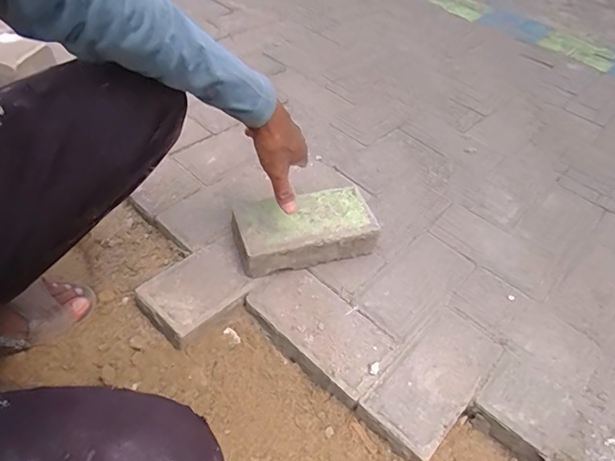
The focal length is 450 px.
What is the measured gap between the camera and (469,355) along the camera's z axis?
0.63 meters

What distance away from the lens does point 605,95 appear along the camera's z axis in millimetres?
1166

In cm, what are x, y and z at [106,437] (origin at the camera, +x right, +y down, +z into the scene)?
(-8.7, 8.9, 19.5)

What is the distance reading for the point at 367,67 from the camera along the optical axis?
1171 mm

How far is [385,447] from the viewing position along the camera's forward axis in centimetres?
56.7

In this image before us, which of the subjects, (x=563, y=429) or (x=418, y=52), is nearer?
(x=563, y=429)

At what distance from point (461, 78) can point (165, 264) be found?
2.811 feet

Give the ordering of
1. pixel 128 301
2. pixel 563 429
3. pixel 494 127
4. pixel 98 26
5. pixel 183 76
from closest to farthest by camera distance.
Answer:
1. pixel 98 26
2. pixel 183 76
3. pixel 563 429
4. pixel 128 301
5. pixel 494 127

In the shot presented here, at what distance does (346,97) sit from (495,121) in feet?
1.12

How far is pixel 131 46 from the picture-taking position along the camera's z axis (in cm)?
42.3

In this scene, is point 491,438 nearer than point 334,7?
Yes

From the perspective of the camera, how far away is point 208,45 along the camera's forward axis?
0.45 m

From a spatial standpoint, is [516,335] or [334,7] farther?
[334,7]

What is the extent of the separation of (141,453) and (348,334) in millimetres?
461

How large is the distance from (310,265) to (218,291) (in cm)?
14.7

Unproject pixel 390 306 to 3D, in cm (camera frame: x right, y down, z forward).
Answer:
(12.1, 11.1, 66.4)

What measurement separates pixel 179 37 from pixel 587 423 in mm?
657

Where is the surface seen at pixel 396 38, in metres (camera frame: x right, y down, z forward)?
(0.257, -0.554, 1.309)

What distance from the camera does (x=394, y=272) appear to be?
71.1 centimetres

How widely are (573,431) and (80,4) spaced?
2.317ft

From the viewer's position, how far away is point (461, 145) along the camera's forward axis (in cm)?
95.3

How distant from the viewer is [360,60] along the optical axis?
1.22 meters

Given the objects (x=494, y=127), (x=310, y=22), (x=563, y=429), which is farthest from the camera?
(x=310, y=22)
